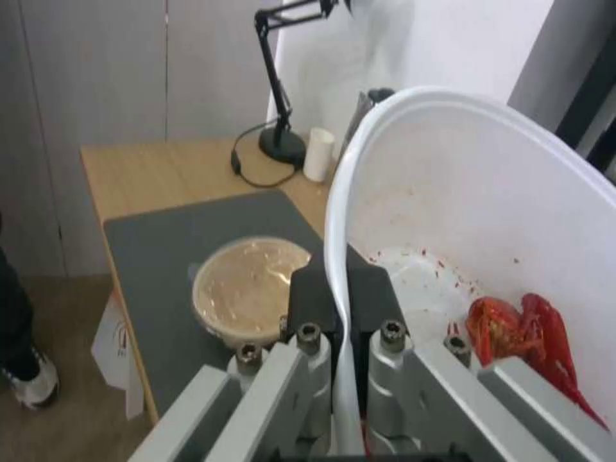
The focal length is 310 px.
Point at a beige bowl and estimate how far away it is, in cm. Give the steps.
Position in the image: (240, 287)
Edge pixels: (223, 340), (265, 237)
Size in pixels = sqrt((265 - 223)^2 + (340 - 237)^2) = 111 px
Actual size ≈ 17.9 cm
Depth = focal length * actual size / size in pixels = 310 * 17.9 / 111 = 50.0 cm
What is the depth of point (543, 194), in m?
0.193
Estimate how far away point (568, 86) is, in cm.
73.4
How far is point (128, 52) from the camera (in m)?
1.088
